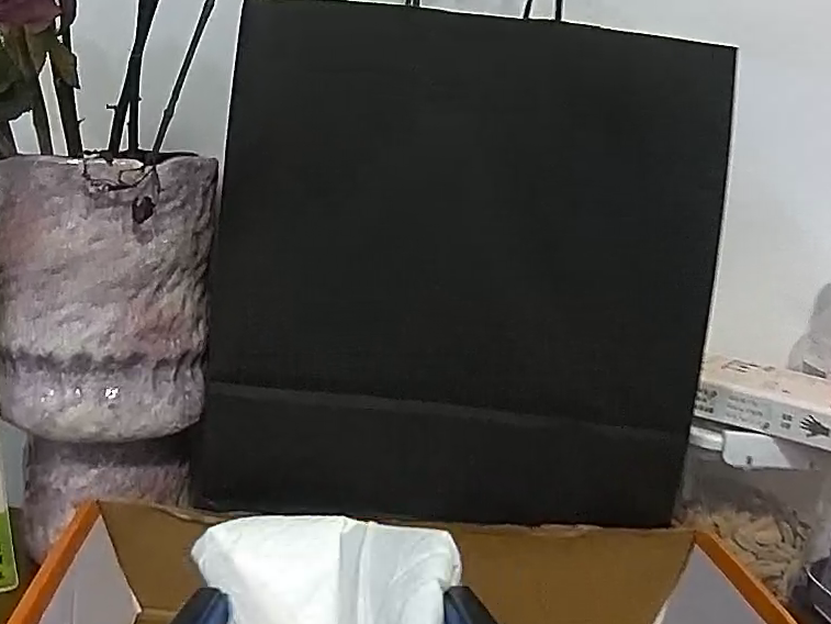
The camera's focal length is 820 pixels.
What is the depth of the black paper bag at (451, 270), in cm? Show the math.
True size ≈ 24.9 cm
Endpoints: (215, 248), (710, 295)
Size in pixels = √((710 - 215)² + (295 - 248)²) = 497 px
Distance from the camera = focal length × true size / size in pixels = 820 × 24.9 / 497 = 41.1 cm
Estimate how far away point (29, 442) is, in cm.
45.1
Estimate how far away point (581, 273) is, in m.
0.387
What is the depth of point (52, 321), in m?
0.395
